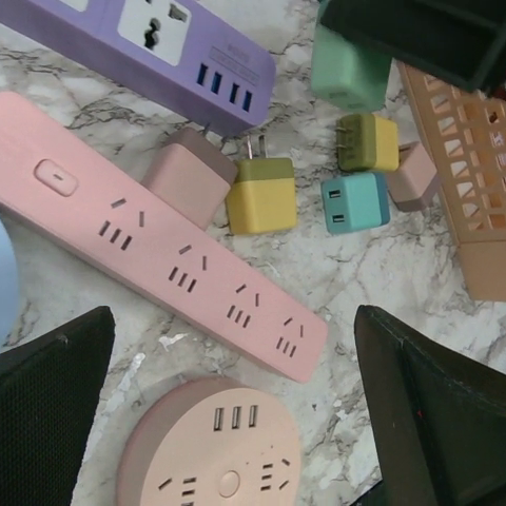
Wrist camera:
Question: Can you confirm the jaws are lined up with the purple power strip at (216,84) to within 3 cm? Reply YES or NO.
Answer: YES.

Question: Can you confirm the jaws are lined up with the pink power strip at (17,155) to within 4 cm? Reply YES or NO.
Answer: NO.

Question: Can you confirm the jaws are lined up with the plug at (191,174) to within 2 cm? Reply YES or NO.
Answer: NO.

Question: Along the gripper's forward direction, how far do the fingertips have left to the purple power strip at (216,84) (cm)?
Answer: About 15.4 cm.

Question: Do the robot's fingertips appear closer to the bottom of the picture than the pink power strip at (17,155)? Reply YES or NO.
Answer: YES.

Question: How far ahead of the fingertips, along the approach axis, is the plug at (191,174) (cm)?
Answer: Roughly 11.0 cm.

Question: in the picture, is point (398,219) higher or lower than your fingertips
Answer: Higher.

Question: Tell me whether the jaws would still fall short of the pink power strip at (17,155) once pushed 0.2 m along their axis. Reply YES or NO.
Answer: NO.

